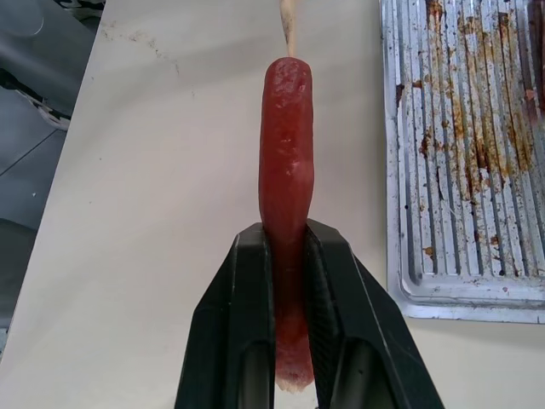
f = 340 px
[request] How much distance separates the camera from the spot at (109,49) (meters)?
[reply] 0.198 m
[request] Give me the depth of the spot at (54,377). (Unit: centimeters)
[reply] 16.1 cm
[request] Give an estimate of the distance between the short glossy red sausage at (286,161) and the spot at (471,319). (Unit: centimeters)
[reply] 15.6 cm
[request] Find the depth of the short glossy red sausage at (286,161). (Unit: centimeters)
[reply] 8.3 cm
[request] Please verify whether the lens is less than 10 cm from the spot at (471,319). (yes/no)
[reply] no
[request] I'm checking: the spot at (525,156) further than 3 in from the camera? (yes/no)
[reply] yes
